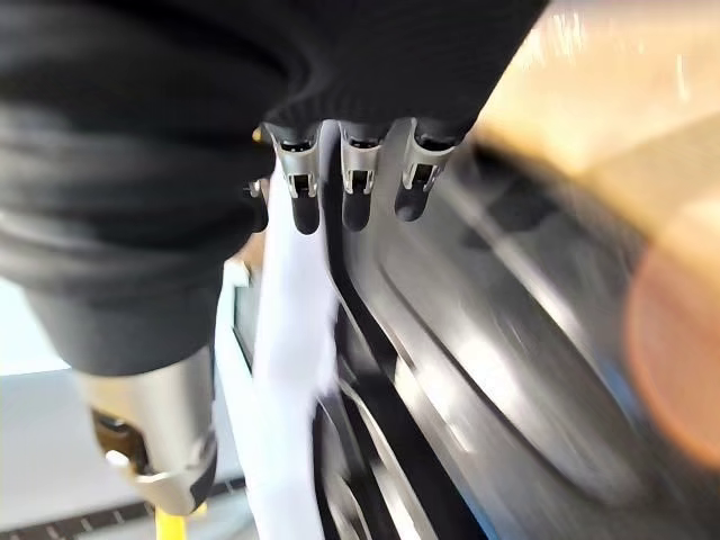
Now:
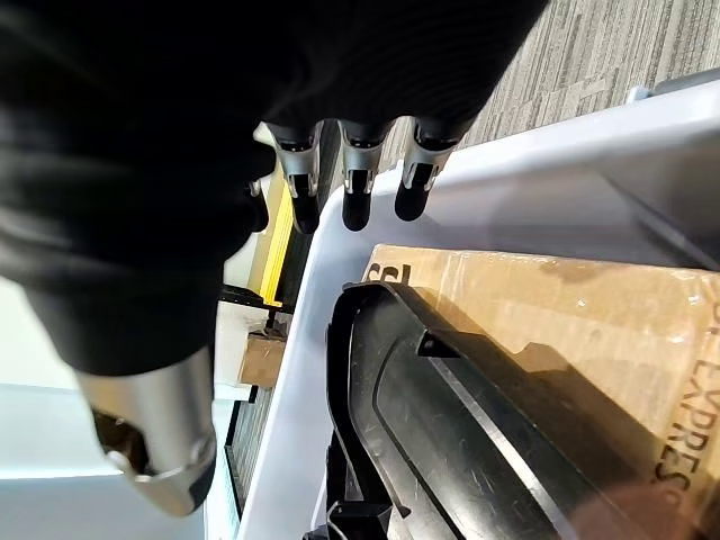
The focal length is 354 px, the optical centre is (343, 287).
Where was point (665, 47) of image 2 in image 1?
out of view
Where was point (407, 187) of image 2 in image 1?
on the gripper
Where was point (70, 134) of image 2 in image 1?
on the gripper
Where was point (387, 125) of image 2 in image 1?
on the gripper
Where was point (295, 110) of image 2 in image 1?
on the gripper
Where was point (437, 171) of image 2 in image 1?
on the gripper
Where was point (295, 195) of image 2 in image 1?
on the gripper
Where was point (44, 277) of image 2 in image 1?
on the gripper
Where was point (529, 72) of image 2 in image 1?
out of view
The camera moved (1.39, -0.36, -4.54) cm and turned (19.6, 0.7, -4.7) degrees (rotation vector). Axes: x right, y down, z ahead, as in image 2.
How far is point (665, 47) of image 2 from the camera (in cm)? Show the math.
In image 1: out of view, so can't triangulate
Depth by eye ≈ 44.6 cm
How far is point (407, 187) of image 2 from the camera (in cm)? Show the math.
In image 1: it moves with the camera, so can't triangulate
Depth by eye ≈ 14.4 cm
